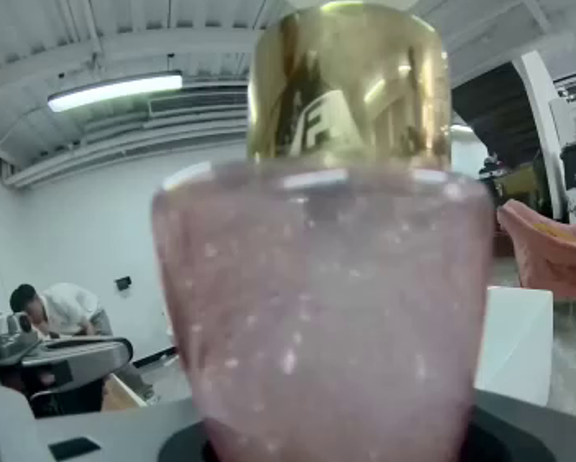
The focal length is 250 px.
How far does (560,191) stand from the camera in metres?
1.95

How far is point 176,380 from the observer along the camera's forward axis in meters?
2.41

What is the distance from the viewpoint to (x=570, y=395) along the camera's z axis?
0.48 metres

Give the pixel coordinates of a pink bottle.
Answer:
[322,383]

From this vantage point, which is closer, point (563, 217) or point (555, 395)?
point (555, 395)

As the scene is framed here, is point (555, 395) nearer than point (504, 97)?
Yes

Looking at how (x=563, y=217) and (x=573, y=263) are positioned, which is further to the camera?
(x=563, y=217)

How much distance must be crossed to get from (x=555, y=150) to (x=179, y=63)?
15.272 feet

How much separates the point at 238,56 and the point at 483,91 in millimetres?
3558

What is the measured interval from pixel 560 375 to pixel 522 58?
12.656 feet

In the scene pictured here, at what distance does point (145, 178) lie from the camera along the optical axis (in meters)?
3.35

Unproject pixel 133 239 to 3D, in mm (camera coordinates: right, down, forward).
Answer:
(-2032, 69, 3234)

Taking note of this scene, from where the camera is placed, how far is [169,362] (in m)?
2.89

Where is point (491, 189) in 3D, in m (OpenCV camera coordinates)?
(2.758, -0.665, 2.700)

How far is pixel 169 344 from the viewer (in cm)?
309.5

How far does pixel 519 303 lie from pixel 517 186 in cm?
272.0

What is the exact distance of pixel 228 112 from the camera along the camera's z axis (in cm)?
310.6

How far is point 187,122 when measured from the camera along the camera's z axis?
307.3 cm
